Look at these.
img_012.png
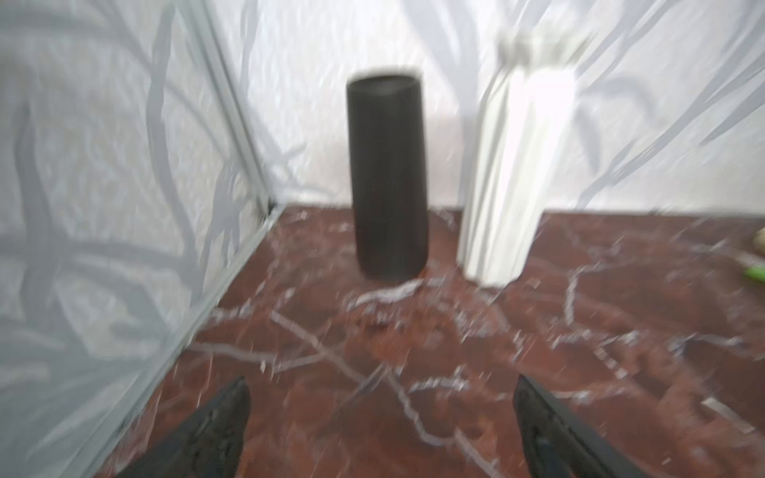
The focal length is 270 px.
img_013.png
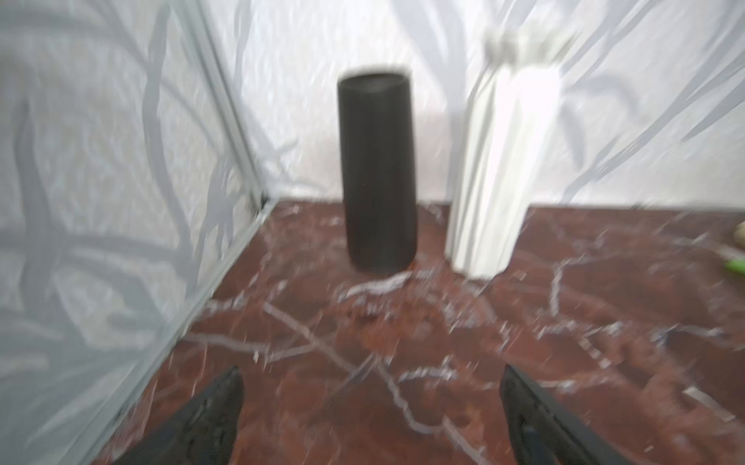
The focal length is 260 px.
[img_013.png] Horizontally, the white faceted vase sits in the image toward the right.
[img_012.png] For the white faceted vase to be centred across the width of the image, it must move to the left.
